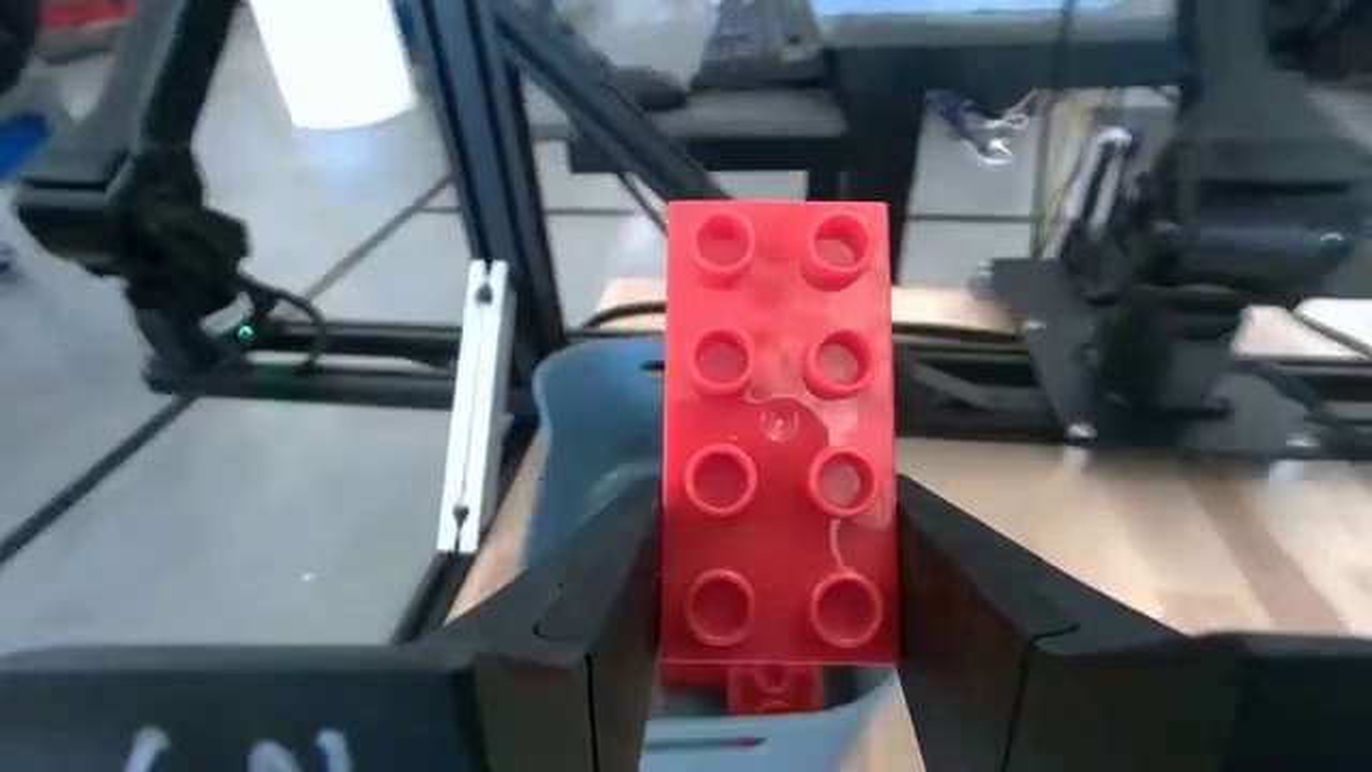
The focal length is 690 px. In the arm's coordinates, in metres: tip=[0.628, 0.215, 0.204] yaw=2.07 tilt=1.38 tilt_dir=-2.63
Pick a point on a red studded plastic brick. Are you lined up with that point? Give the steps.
Red studded plastic brick: at (781, 447)
Spot straight below the gripper: (763, 507)
Gap right in the image ≈ 0.003 m
Gap up in the image ≈ -0.004 m
Image right, in the arm's axes = (cos(yaw), sin(yaw)) = (cos(2.07), sin(2.07)) = (-0.479, 0.878)
Image up, in the arm's axes = (-sin(yaw), cos(yaw)) = (-0.878, -0.479)
Move = gap right · image right + gap up · image up = 0.003 · (-0.479, 0.878) + (-0.004) · (-0.878, -0.479) = (0.002, 0.005) m
Goal = tip + move = (0.628, 0.215) + (0.002, 0.005) = (0.630, 0.220) m
Length of the move = √(0.002² + 0.005²) = 0.005 m
Lined up (within 0.02 m)? 0.005 < 0.02, so yes
